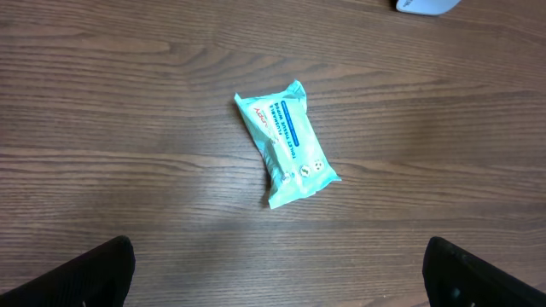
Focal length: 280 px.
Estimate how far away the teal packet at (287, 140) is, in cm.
29.6
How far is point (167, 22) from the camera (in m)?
0.30
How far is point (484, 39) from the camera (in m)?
0.41
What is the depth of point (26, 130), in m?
0.26
